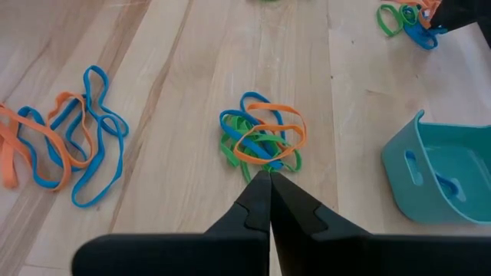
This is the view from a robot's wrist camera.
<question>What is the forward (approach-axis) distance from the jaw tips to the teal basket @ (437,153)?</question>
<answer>About 164 millimetres.</answer>
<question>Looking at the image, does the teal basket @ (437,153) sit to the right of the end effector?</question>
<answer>Yes.</answer>
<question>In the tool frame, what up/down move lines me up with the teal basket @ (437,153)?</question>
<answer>Down 59 millimetres.</answer>
